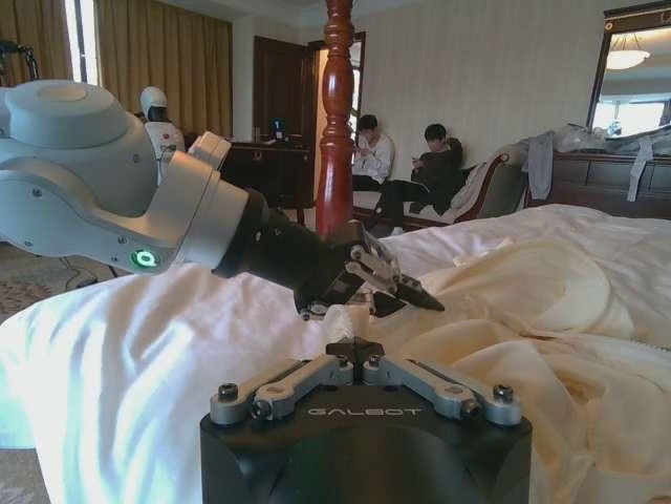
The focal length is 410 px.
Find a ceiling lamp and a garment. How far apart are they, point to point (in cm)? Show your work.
Ceiling lamp: at (623, 58), depth ≈ 294.4 cm
Garment: at (373, 165), depth ≈ 442.5 cm
Offset in the image plane ≈ 172.0 cm
Depth offset = 442.5 − 294.4 = 148.1 cm
Distance = √(offset in the image plane² + depth offset²) = √(172.0² + 148.1²) = 227.0 cm
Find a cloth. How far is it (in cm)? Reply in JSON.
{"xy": [112, 366], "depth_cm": 37.5}
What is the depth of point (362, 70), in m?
4.638
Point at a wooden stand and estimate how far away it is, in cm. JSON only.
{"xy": [333, 198], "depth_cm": 103.2}
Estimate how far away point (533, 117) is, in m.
3.464
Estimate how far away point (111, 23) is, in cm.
434.4
